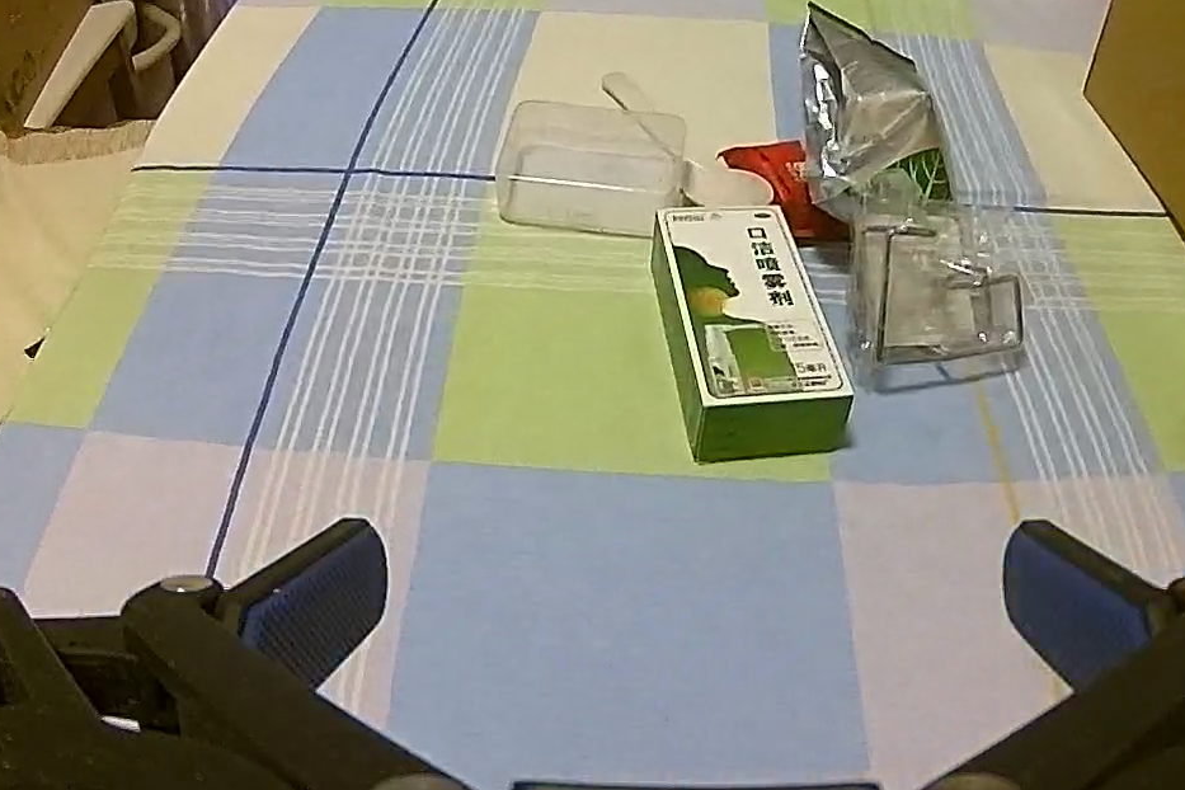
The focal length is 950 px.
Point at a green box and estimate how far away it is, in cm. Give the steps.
Position in the image: (761, 376)
Endpoints: (669, 347), (821, 314)
Apparent size = √((821 − 669)² + (347 − 314)²) = 156 px
True size ≈ 6.0 cm
Distance from the camera = focal length × true size / apparent size = 950 × 6.0 / 156 = 36.5 cm
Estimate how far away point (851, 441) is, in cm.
36.0
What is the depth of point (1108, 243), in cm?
46.6
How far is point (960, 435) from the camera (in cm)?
36.7
